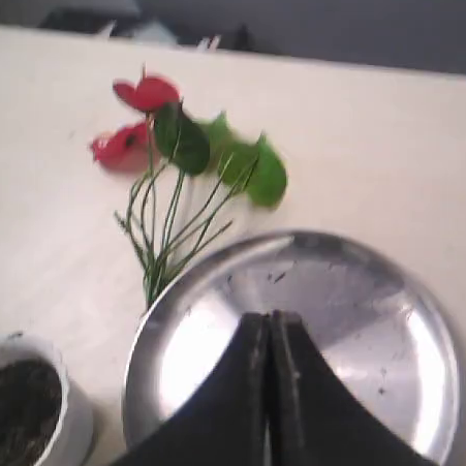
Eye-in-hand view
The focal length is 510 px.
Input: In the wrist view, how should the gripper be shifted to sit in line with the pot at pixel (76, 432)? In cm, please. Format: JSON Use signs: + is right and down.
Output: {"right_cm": -13.9, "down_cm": 20.7}
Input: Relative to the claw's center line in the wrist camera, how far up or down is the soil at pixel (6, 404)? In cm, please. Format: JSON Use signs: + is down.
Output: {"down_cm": 19.5}
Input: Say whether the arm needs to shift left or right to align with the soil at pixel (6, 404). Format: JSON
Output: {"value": "left"}
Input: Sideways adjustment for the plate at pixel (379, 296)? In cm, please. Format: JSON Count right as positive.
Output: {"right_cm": 9.2}
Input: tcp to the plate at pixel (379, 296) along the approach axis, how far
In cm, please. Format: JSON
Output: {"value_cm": 27.3}
